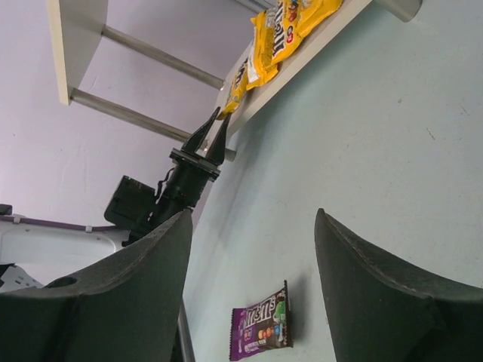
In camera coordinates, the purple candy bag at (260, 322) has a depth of 14.1 inches.
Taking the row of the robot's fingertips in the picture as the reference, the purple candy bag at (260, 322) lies below it.
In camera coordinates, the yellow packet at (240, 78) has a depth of 20.1 inches.
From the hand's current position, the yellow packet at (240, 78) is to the left.
